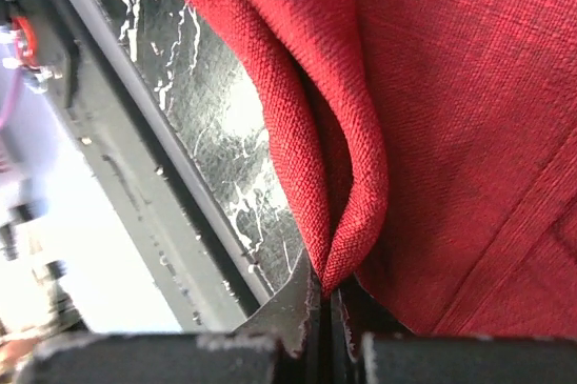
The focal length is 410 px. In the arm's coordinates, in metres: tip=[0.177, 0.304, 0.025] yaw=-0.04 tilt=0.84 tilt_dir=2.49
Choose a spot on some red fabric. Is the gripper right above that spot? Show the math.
Red fabric: pixel (499, 74)
Where the gripper would land: (337, 253)
Gap right in the picture ≈ 0.049 m
Gap up in the picture ≈ 0.068 m
Picture right, in the arm's axes = (cos(yaw), sin(yaw)) = (cos(-0.04), sin(-0.04)) = (0.999, -0.040)
Picture up, in the arm's axes = (-sin(yaw), cos(yaw)) = (0.040, 0.999)
Move = gap right × picture right + gap up × picture up = 0.049 × (0.999, -0.040) + 0.068 × (0.040, 0.999) = (0.052, 0.066) m
New position = tip + move = (0.177, 0.304) + (0.052, 0.066) = (0.229, 0.370) m
Length of the move = √(0.052² + 0.066²) = 0.084 m
Lined up (within 0.02 m)? 0.084 ≥ 0.02, so no
